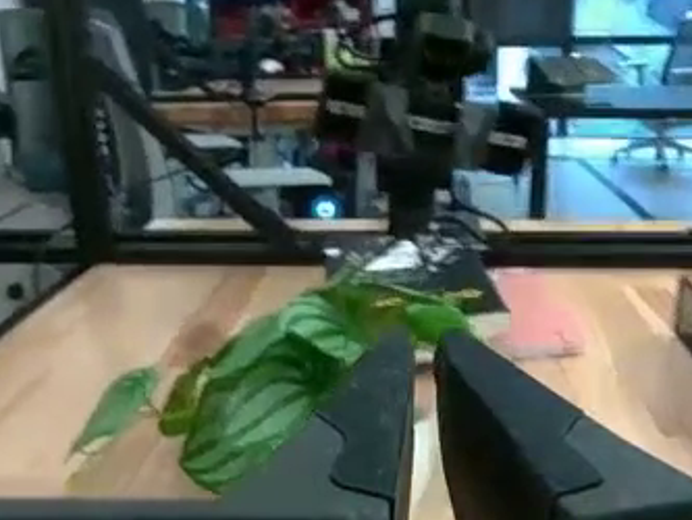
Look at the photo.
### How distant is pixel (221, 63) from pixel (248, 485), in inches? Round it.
Roughly 129 in.

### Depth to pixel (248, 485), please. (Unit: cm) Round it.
Roughly 6 cm.

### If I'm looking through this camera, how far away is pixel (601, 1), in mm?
I'd say 4096 mm.

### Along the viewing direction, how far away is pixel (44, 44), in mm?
Roughly 730 mm.

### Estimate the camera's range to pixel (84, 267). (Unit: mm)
Maybe 819 mm.

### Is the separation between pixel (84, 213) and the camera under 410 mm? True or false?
False.

